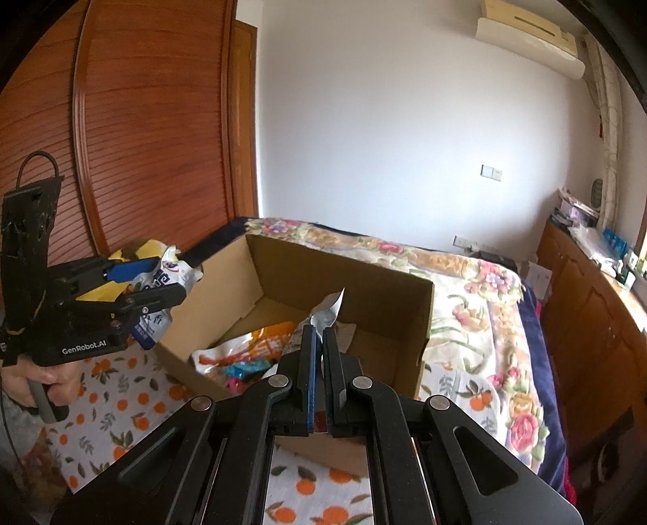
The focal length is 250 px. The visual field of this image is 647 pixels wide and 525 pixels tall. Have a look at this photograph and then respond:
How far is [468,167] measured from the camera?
1446 millimetres

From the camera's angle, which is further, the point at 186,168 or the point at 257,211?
the point at 257,211

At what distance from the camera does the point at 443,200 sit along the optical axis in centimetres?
165.3

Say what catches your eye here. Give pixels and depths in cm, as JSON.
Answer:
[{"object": "pouch", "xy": [170, 275], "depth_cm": 18.4}, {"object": "floral bed", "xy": [477, 307], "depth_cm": 82.1}, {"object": "thin silver snack packet", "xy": [330, 311], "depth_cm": 13.4}, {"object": "wooden wardrobe", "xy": [142, 141], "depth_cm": 62.4}, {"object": "box", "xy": [364, 283], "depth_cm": 34.6}]

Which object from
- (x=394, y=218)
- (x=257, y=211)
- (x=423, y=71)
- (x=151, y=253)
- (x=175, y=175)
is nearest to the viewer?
(x=151, y=253)

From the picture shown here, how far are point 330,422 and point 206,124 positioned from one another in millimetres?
1149

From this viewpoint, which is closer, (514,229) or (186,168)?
(186,168)

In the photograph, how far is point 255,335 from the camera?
0.347 meters

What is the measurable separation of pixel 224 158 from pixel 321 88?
44.08 inches

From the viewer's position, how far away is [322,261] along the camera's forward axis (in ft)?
1.182

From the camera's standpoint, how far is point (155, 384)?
27.5 centimetres

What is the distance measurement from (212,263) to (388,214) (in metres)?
1.767

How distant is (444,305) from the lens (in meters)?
0.843

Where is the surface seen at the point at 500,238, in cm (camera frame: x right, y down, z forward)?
(144.1, -22.9, 156.5)

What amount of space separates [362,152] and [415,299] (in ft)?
5.560

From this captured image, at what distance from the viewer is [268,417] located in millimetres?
63

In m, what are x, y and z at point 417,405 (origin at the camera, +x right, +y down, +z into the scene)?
(0.034, 0.046, 0.070)

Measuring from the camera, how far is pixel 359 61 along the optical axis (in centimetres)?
134.0
